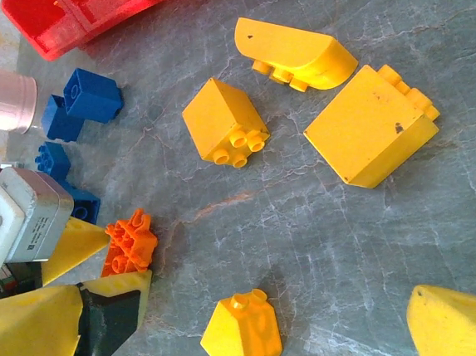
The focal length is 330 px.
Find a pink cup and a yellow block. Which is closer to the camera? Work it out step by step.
Pink cup: at (5, 95), depth ≈ 45.9 cm
Yellow block: at (376, 123), depth ≈ 12.5 cm
Depths: 12.5 < 45.9
Answer: yellow block
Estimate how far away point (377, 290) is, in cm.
14.9
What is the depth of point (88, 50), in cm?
38.3
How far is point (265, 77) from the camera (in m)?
0.204
